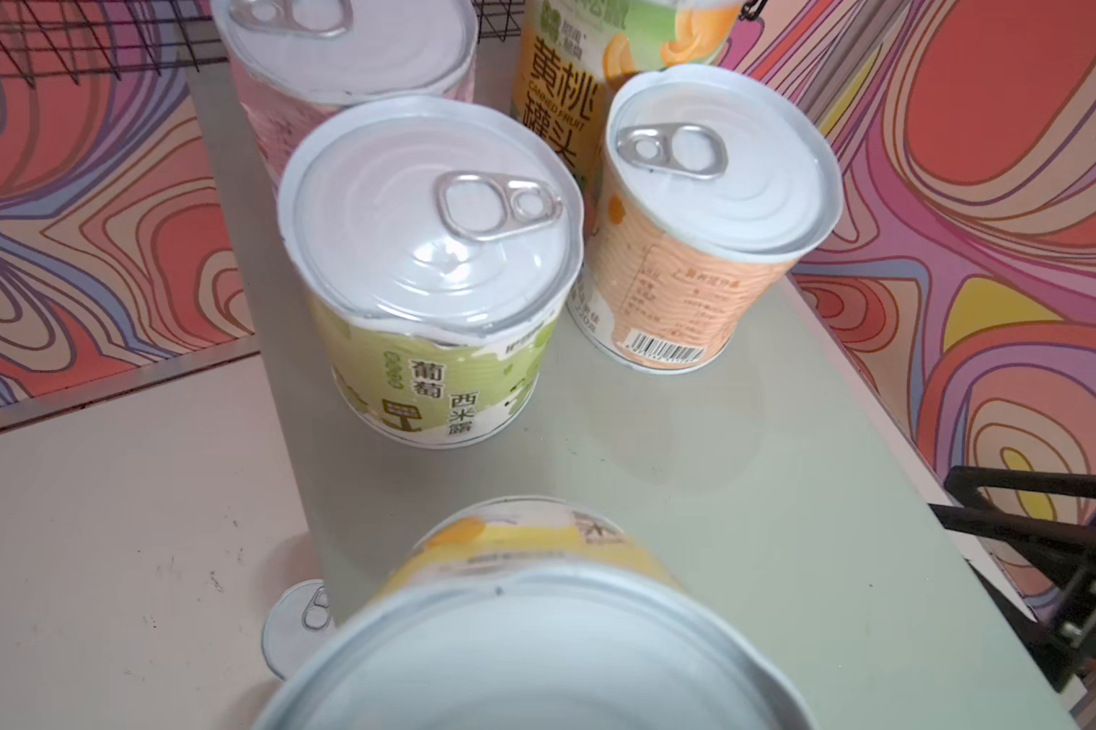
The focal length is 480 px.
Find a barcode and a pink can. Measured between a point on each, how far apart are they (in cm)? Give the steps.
Barcode: at (642, 344), depth ≈ 17.6 cm
Pink can: at (320, 52), depth ≈ 13.8 cm
Difference across the image ≈ 12.5 cm
Depth difference = 17.6 - 13.8 = 3.8 cm
Distance = sqrt(difference across the image^2 + depth difference^2) = sqrt(12.5^2 + 3.8^2) = 13.1 cm
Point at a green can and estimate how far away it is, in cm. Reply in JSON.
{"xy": [430, 205], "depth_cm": 12.3}
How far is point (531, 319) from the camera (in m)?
0.116
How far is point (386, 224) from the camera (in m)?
0.118
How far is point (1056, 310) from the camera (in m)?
0.517
